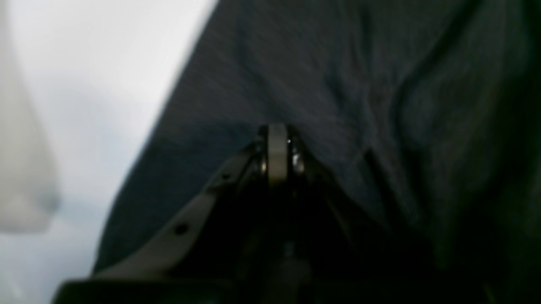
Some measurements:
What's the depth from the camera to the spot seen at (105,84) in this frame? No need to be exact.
Its depth is about 157 mm.

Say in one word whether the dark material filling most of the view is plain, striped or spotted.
plain

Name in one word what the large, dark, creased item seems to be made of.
fabric

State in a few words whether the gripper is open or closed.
It looks closed

